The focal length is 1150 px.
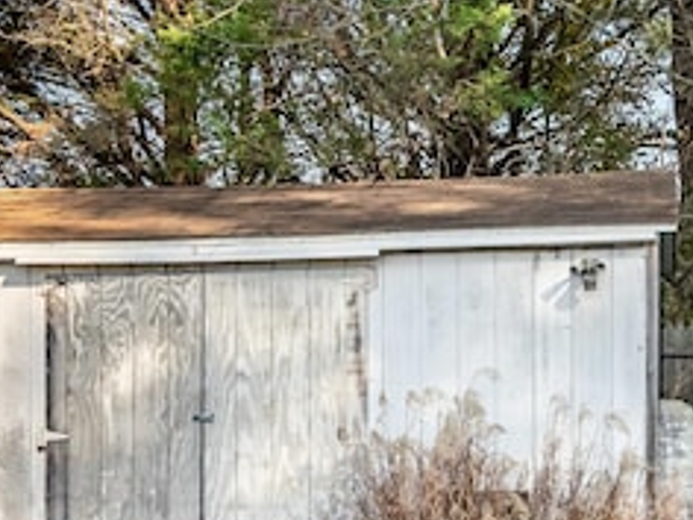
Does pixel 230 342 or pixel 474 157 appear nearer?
pixel 230 342

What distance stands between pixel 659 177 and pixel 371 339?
264cm

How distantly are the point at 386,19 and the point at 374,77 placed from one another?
2.06 feet

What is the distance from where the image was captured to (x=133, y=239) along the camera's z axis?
7.24 m

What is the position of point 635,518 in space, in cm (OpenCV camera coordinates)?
(147, 131, 563)

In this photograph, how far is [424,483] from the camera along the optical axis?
228 inches

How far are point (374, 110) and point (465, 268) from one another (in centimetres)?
461

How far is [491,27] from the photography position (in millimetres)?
9932

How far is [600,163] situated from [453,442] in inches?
246

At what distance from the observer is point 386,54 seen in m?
10.4

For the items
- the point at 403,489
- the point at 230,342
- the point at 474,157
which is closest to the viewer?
the point at 403,489

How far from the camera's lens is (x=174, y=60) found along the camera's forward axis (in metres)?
10.7

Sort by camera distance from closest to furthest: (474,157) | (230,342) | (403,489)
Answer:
(403,489) < (230,342) < (474,157)

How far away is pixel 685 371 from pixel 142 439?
485 cm

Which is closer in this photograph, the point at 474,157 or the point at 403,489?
the point at 403,489

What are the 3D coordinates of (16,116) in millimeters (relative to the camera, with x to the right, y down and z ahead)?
(-3235, -1381, 11814)

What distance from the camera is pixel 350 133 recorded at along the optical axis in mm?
11571

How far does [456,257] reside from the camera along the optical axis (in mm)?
6830

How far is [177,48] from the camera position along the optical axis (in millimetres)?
10699

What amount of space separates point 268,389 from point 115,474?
1100mm

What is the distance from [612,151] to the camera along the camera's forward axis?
11.6 m

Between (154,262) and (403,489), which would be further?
(154,262)

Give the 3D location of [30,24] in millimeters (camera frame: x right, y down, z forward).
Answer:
(-3134, -2309, 12089)
